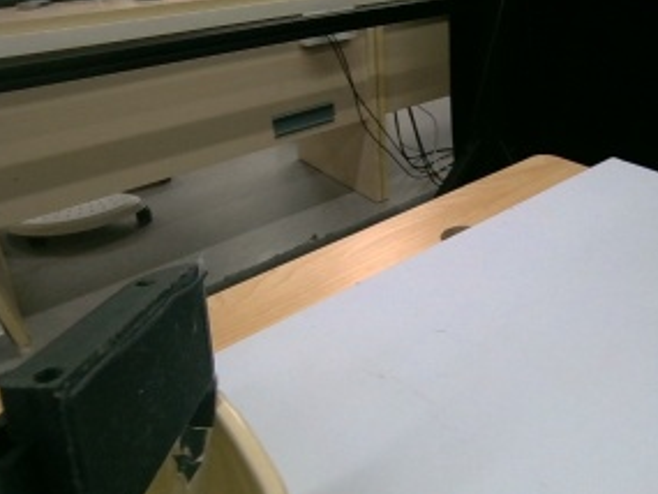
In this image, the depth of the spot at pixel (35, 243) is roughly 1809 millimeters.
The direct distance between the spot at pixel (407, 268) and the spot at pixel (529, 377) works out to 152 millimeters.
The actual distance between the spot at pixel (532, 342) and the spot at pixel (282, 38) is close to 914 millimeters.
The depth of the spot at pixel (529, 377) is 321 millimeters.
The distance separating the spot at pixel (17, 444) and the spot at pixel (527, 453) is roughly 278 millimeters.
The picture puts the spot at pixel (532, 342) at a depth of 348 millimeters.
